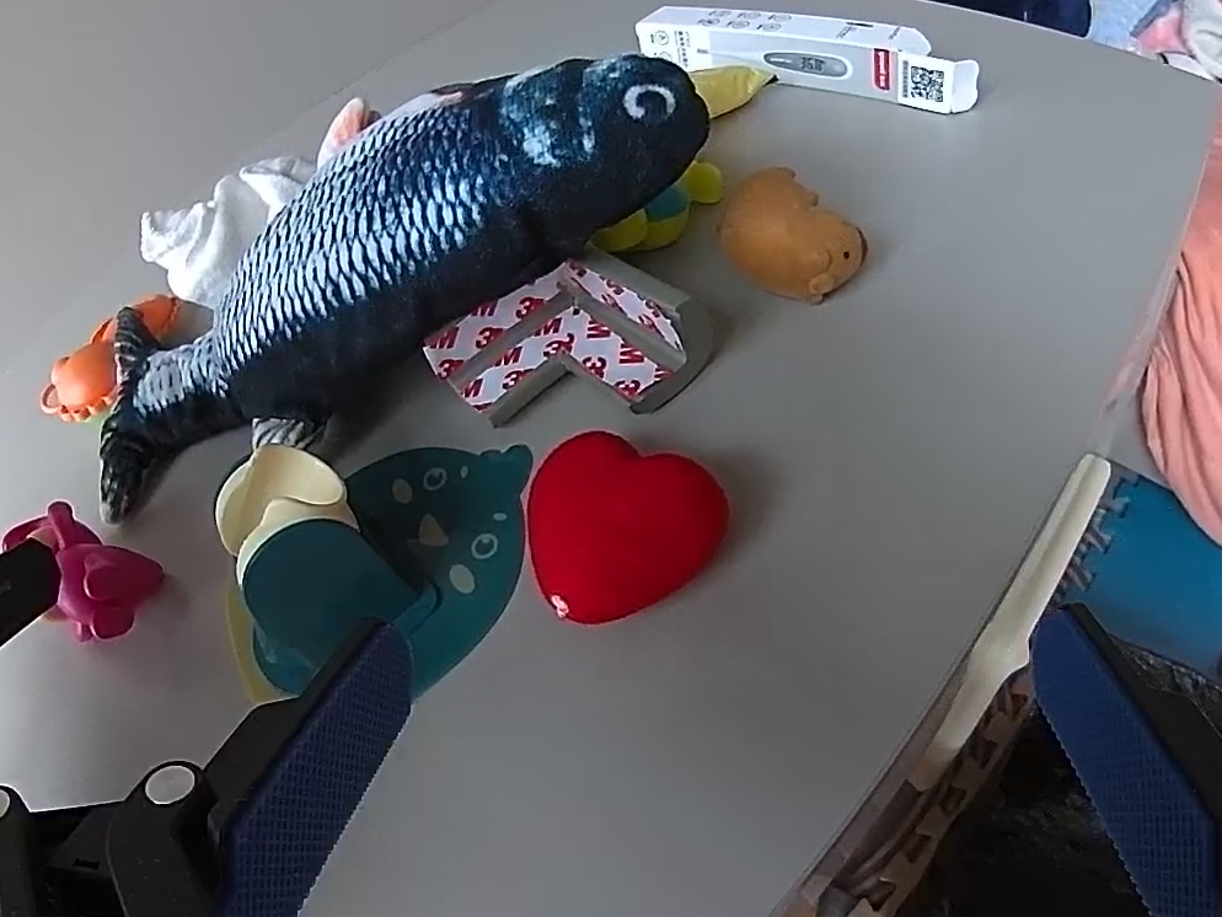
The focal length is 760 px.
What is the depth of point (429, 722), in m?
0.160
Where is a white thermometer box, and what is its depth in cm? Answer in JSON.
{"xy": [832, 54], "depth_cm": 30.9}
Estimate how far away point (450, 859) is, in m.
0.138
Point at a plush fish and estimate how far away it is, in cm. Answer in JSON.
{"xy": [464, 199], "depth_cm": 17.1}
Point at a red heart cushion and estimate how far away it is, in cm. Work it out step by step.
Pixel: (621, 526)
Edges: (526, 507), (706, 563)
Span in the image = √((706 − 526)² + (563 − 507)²) = 189 px
True span ≈ 4.4 cm
Depth = focal length × true span / span in the image = 760 × 4.4 / 189 = 17.7 cm
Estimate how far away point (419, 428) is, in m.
0.221
